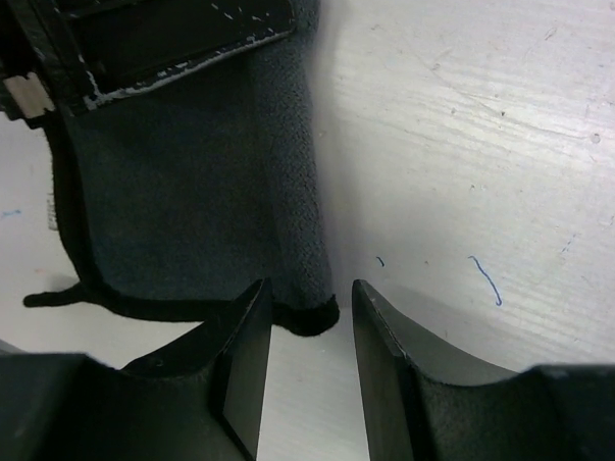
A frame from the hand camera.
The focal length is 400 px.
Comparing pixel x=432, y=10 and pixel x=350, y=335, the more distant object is pixel x=350, y=335.
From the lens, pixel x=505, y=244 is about one hundred sixty-one millimetres away.
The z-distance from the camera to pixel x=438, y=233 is one hundred sixty-nine millimetres.
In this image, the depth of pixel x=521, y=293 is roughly one hundred sixty-two millimetres.
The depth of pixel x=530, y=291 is one hundred sixty-one millimetres.
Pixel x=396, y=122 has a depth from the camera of one hundred sixty-nine millimetres.
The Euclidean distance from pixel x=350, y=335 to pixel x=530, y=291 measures seventy-nine millimetres.
